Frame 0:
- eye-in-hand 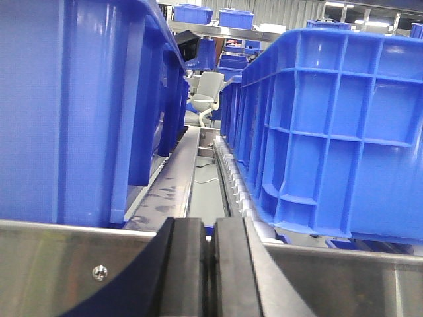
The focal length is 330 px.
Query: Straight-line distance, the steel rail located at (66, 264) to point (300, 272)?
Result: 14.3 centimeters.
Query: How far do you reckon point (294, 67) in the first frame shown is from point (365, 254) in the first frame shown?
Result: 13.7 centimeters.
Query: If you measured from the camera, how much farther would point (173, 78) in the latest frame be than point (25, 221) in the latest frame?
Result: 39.1 centimeters.
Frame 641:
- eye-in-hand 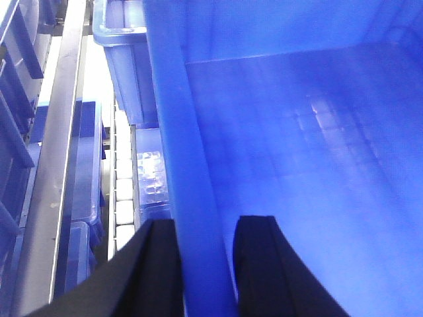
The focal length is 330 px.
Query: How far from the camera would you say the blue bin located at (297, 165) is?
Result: 30.8 centimeters.
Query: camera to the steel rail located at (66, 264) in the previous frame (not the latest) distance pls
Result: 19.5 centimeters.
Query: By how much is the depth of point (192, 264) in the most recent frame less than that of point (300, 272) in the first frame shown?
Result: 9.0 centimeters.
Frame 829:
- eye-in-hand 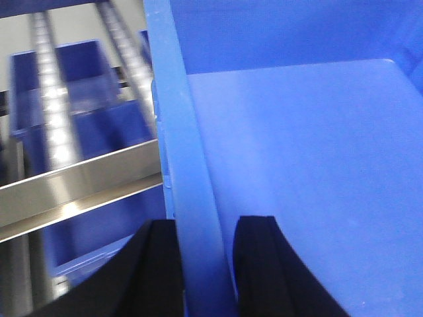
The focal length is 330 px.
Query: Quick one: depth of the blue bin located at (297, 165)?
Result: 31.9 centimeters.
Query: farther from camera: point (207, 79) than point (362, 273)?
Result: Yes.
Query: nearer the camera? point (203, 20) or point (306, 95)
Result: Point (203, 20).
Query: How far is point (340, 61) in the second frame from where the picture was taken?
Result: 38.3 centimeters.
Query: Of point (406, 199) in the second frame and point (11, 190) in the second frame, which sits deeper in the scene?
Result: Point (11, 190) in the second frame.
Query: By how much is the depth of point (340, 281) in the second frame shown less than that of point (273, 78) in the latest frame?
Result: 12.4 centimeters.
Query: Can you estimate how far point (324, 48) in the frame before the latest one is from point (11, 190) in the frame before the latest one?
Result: 40.6 centimeters.
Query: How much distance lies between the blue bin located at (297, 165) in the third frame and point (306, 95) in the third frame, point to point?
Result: 9.3 centimeters.
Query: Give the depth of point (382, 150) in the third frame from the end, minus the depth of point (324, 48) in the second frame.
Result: -14.8 centimeters.
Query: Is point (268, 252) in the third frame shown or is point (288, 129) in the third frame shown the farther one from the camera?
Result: Point (288, 129) in the third frame shown.
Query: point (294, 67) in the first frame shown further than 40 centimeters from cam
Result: No.
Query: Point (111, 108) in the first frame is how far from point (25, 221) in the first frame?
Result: 8.8 centimeters.
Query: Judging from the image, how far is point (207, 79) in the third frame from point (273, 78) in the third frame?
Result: 7.8 centimeters.
